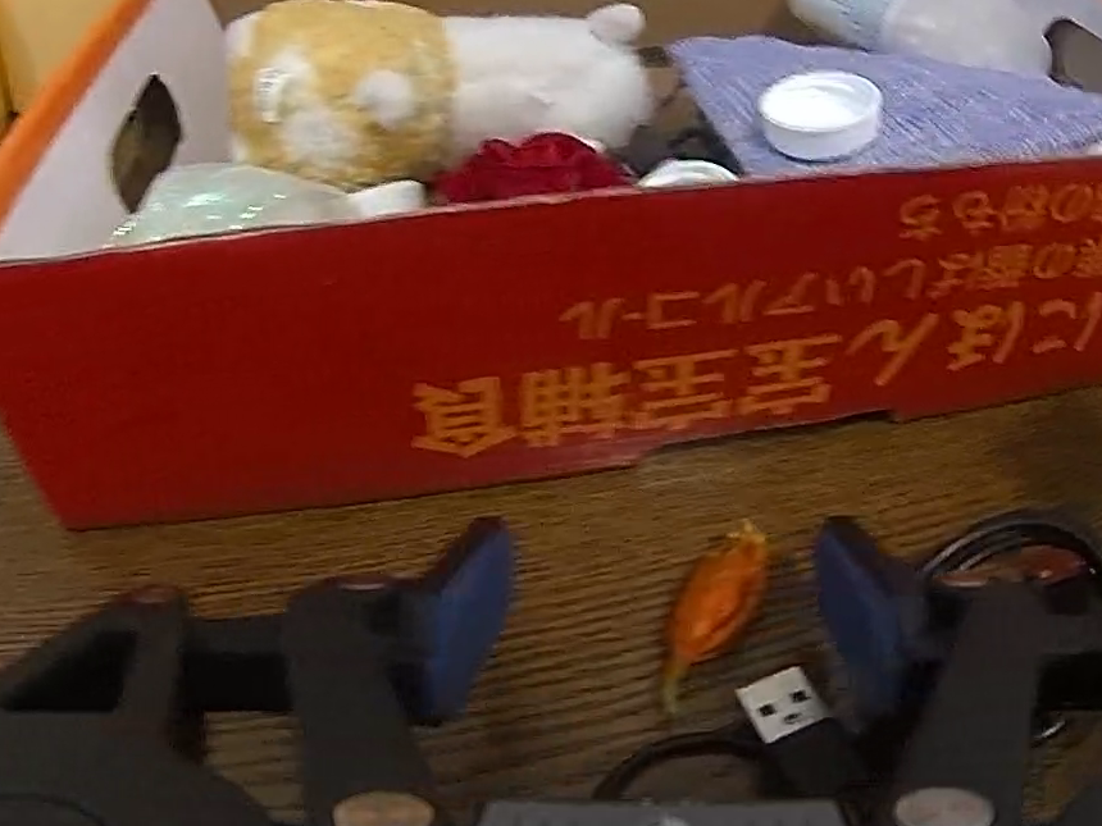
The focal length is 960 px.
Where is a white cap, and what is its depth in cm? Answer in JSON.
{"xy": [822, 114], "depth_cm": 22.9}
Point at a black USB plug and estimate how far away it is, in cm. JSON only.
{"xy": [786, 710], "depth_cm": 14.6}
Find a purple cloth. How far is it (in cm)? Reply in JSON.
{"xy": [930, 95], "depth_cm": 23.8}
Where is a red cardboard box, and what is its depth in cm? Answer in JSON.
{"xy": [546, 332], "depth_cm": 17.2}
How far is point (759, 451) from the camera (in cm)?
20.8
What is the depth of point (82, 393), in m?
0.155
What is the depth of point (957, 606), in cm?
10.0
